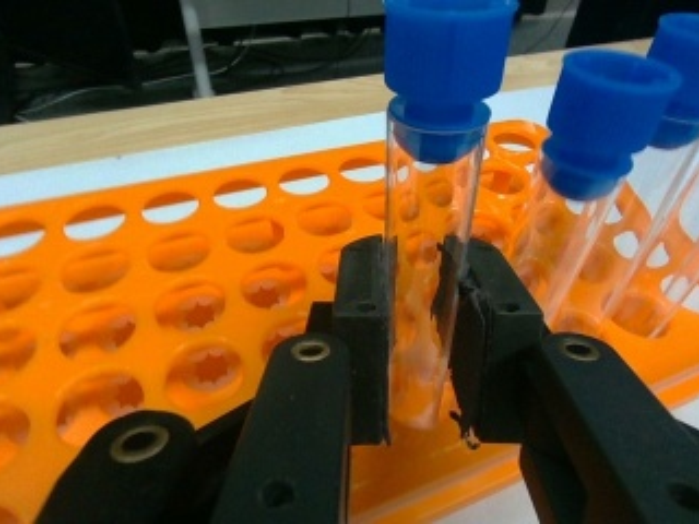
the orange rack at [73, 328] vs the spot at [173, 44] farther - The spot at [173, 44].
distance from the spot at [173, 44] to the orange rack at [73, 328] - 206.9 cm.
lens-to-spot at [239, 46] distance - 191.3 cm.
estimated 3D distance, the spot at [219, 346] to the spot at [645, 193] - 10.1 cm.
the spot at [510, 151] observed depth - 18.7 cm.
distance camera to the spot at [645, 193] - 9.2 cm.
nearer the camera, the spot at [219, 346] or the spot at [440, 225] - The spot at [440, 225].
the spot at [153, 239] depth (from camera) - 14.5 cm.
